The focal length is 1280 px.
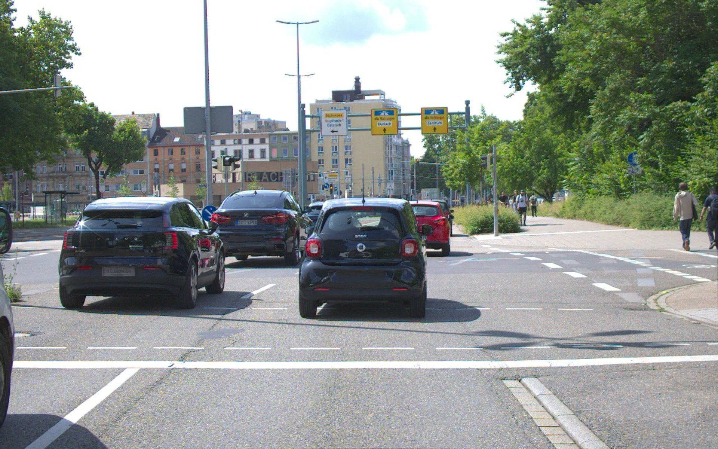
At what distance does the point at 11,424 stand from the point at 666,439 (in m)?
4.39

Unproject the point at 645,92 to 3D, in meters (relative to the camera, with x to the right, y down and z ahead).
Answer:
(11.10, -4.85, 49.19)

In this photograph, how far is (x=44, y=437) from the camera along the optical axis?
810cm

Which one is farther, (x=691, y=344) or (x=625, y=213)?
(x=625, y=213)

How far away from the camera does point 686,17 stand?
173 ft

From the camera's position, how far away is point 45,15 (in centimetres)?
7702

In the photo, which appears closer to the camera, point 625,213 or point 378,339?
point 378,339

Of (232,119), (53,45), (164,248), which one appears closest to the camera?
(164,248)

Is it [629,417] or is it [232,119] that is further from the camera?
[232,119]

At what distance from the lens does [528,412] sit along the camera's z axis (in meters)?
9.44

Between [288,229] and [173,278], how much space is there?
1098 centimetres

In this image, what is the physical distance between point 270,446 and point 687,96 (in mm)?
47735

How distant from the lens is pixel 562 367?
458 inches

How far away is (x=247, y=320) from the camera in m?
16.2

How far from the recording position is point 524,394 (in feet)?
34.0

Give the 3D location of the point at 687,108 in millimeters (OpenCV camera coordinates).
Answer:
(12612, -4209, 48758)

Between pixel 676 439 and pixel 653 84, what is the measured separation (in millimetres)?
43799

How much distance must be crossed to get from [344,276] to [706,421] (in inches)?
304

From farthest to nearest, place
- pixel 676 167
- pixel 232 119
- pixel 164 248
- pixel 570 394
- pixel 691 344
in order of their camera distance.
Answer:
pixel 676 167, pixel 232 119, pixel 164 248, pixel 691 344, pixel 570 394

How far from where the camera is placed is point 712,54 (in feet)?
163

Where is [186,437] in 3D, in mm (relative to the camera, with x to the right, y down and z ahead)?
(-1105, 1399, 8298)

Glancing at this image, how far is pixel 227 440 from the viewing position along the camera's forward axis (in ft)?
27.2

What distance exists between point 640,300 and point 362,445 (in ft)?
39.5
